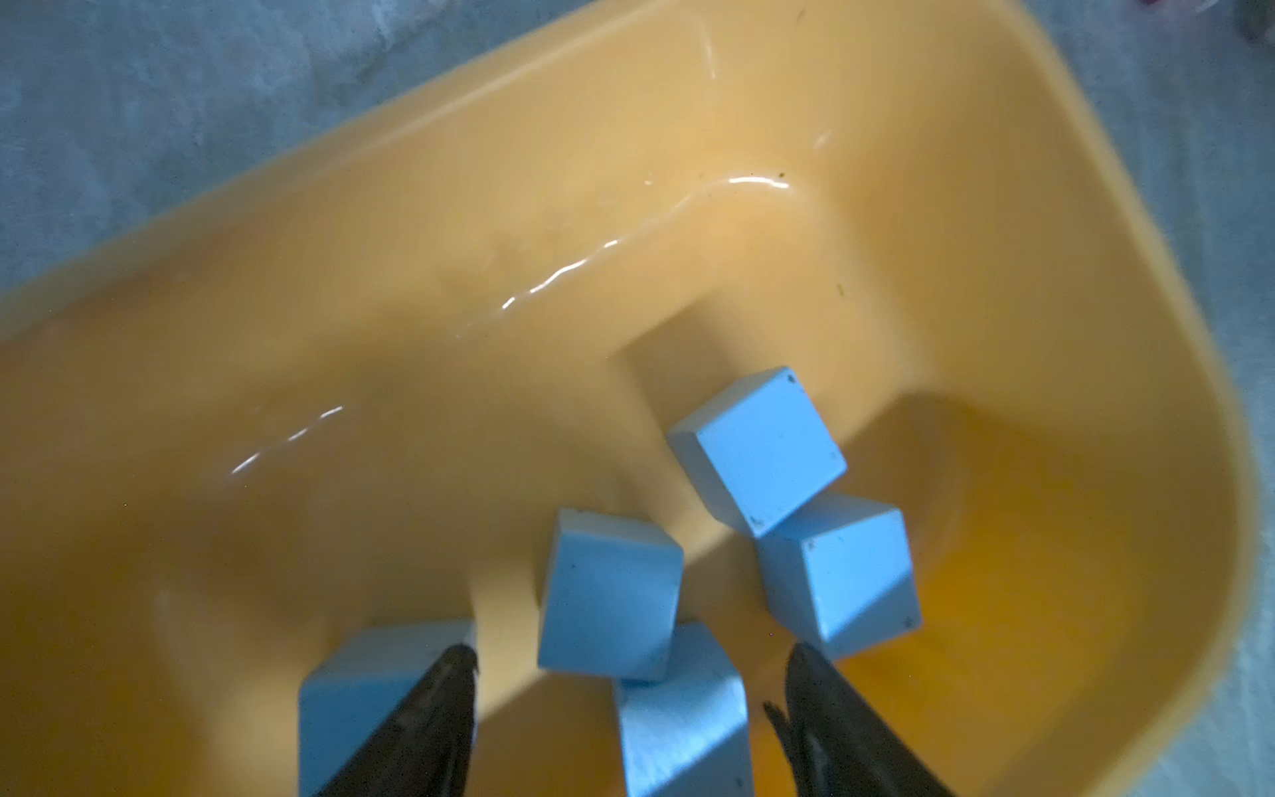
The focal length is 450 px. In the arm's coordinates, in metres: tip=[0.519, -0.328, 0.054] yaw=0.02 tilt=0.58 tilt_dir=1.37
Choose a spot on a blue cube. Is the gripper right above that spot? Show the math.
Blue cube: at (356, 687)
Going straight down, the gripper lands at: (623, 639)
Error right in the image: about -0.059 m
Error up in the image: about -0.006 m
Image right, in the arm's axes = (cos(yaw), sin(yaw)) = (cos(0.02), sin(0.02)) = (1.000, 0.020)
Image up, in the arm's axes = (-sin(yaw), cos(yaw)) = (-0.020, 1.000)
Move = error right * image right + error up * image up = -0.059 * (1.000, 0.020) + (-0.006) * (-0.020, 1.000) = (-0.059, -0.007) m
New position = tip + move = (0.519, -0.328) + (-0.059, -0.007) = (0.460, -0.335) m
Length of the move = sqrt((-0.059)^2 + (-0.007)^2) = 0.059 m
Lined up (within 0.02 m)? 0.059 >= 0.02, so no
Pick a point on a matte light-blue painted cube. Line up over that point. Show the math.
Matte light-blue painted cube: at (613, 582)
Going straight down, the gripper lands at: (623, 639)
Error right in the image: about -0.003 m
Error up in the image: about 0.013 m
Image right, in the arm's axes = (cos(yaw), sin(yaw)) = (cos(0.02), sin(0.02)) = (1.000, 0.020)
Image up, in the arm's axes = (-sin(yaw), cos(yaw)) = (-0.020, 1.000)
Move = error right * image right + error up * image up = -0.003 * (1.000, 0.020) + 0.013 * (-0.020, 1.000) = (-0.003, 0.013) m
New position = tip + move = (0.519, -0.328) + (-0.003, 0.013) = (0.516, -0.315) m
Length of the move = sqrt((-0.003)^2 + 0.013^2) = 0.013 m
Lined up already (within 0.02 m)? 0.013 < 0.02, so yes
